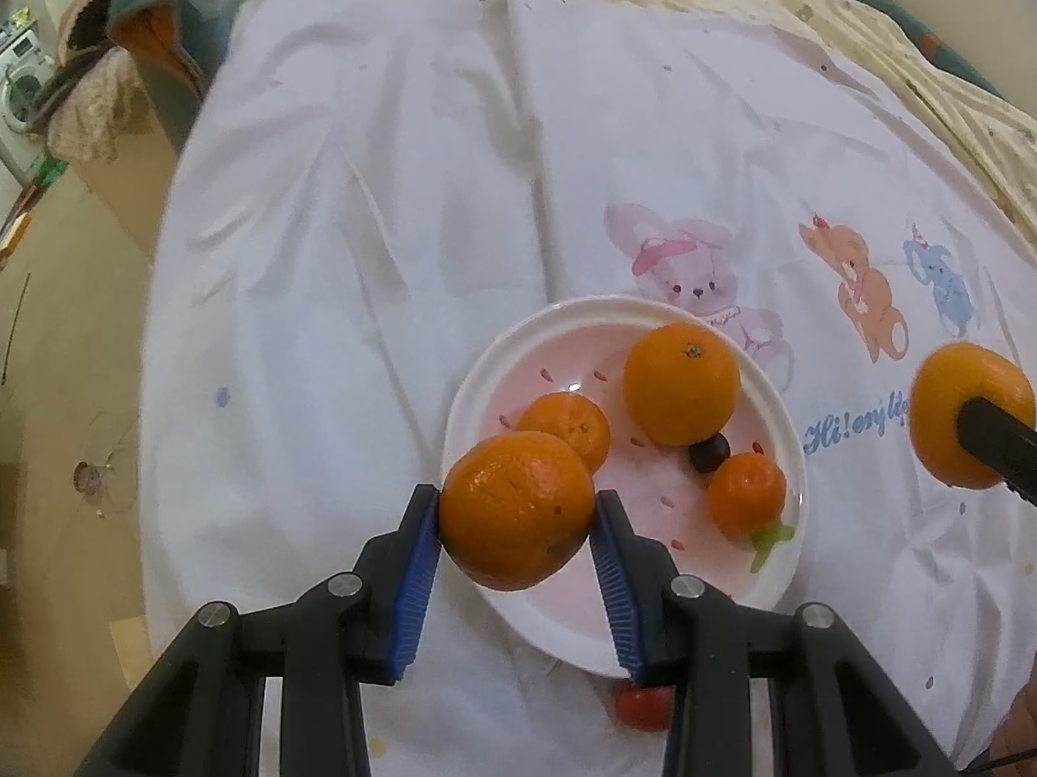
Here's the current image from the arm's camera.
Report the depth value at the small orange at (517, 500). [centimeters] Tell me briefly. From the viewpoint of this photo, the small orange at (517, 500) is 10.4 centimeters away.
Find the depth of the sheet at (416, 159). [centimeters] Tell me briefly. The distance between the lens and the sheet at (416, 159) is 28.6 centimeters.
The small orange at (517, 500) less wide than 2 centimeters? No
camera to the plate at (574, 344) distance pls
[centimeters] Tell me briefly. The distance from the camera to the plate at (574, 344) is 24.3 centimeters.
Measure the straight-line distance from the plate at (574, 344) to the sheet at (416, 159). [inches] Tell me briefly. From the plate at (574, 344) to the sheet at (416, 159) it is 7.0 inches.
